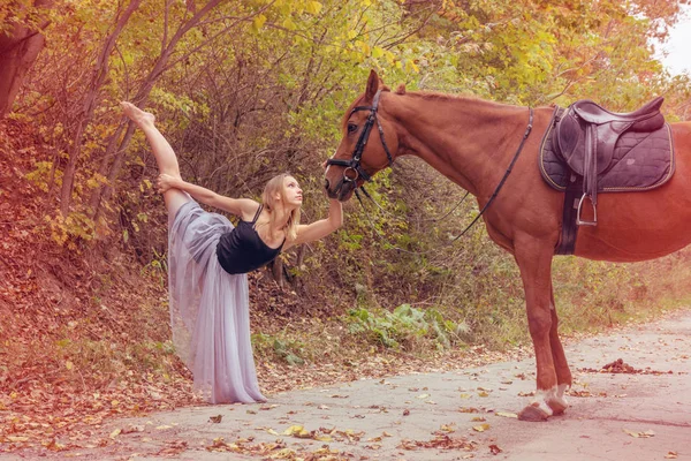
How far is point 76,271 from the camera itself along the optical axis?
427 inches

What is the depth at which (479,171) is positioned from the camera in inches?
261

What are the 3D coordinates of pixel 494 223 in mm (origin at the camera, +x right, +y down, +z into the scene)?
(1159, -58, 6570)

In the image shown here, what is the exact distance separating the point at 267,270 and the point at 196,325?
625 centimetres

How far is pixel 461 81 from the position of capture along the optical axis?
1407 centimetres

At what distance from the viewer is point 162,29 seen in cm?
1039

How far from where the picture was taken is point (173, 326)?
24.3 ft

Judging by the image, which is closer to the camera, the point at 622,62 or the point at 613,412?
the point at 613,412

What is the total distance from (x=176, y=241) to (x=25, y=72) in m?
2.69

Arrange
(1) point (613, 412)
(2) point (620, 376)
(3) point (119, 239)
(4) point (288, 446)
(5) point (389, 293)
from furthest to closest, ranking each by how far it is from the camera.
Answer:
(5) point (389, 293) > (3) point (119, 239) > (2) point (620, 376) > (1) point (613, 412) > (4) point (288, 446)

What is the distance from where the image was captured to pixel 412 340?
1155 cm

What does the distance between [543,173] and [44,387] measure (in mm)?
4699

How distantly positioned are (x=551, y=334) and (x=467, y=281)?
7.13 metres

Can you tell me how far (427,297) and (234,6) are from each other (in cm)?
569

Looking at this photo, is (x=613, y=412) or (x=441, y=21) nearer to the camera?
(x=613, y=412)

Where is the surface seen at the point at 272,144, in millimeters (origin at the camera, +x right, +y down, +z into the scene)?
(-1062, -1246, 12273)

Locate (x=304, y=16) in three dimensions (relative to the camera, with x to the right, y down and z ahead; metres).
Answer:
(-0.54, -2.81, 11.10)

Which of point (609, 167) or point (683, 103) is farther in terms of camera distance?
point (683, 103)

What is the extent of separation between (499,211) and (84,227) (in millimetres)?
6115

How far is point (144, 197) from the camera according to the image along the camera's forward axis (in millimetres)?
12375

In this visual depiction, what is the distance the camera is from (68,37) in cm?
1040

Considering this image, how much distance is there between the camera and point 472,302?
13.9 m

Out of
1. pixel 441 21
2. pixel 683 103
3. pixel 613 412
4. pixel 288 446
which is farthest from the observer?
pixel 683 103
